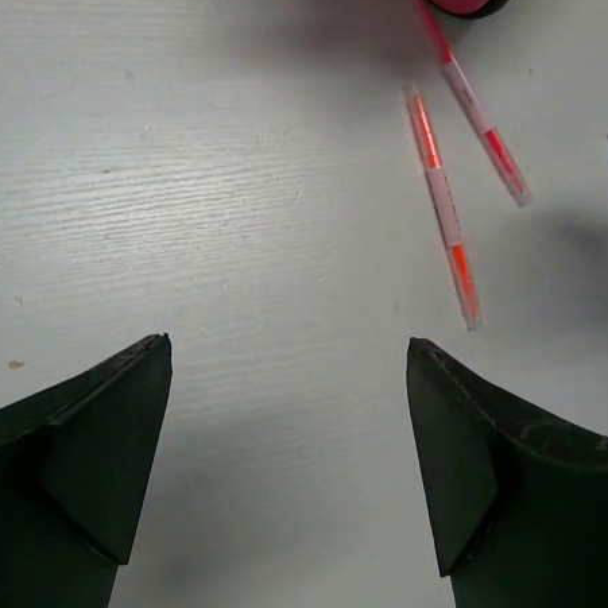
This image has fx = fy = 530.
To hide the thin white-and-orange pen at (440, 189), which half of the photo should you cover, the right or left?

right

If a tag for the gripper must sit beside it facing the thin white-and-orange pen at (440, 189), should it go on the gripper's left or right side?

right

